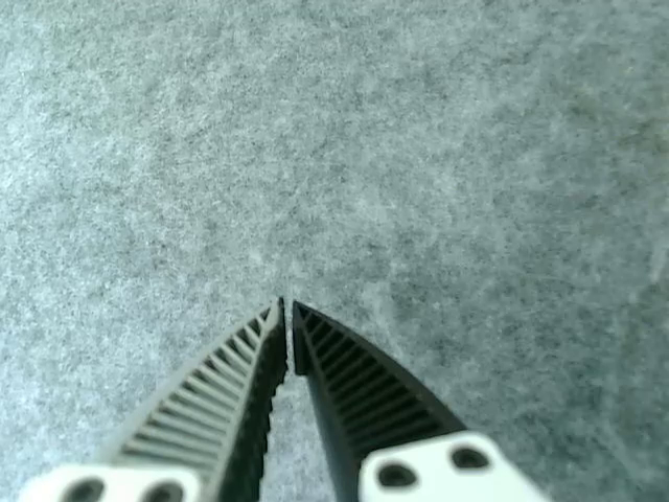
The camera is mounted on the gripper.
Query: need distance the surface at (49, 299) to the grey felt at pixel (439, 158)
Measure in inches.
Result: 6.6 in
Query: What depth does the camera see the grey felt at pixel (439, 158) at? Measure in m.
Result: 0.167 m
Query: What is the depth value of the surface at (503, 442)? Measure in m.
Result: 0.146 m
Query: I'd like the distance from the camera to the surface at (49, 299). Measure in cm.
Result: 19.8 cm
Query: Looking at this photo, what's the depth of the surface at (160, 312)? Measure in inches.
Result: 7.3 in
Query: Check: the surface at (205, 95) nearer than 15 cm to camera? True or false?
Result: False
